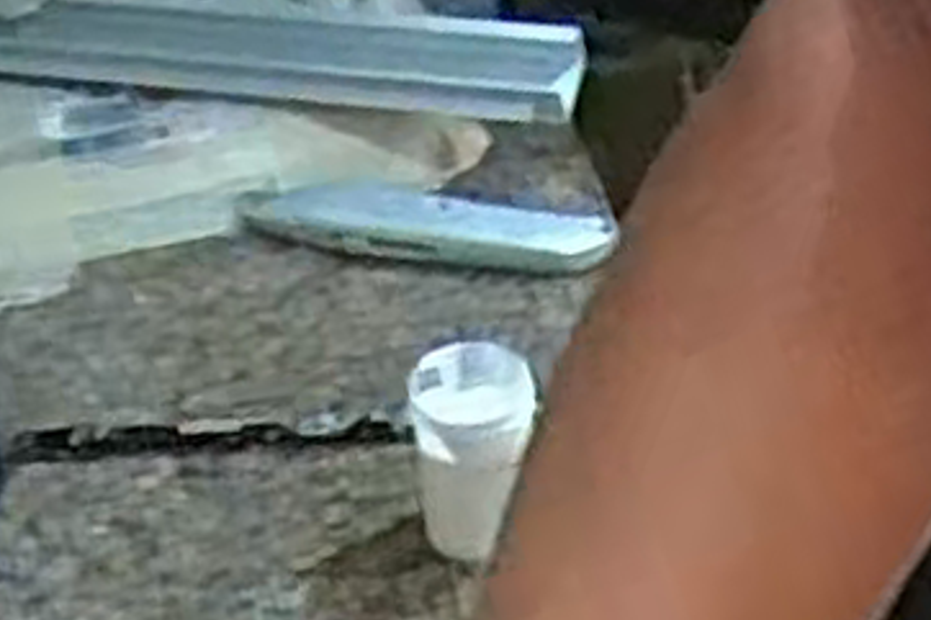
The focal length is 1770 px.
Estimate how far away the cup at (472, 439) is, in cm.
59.5
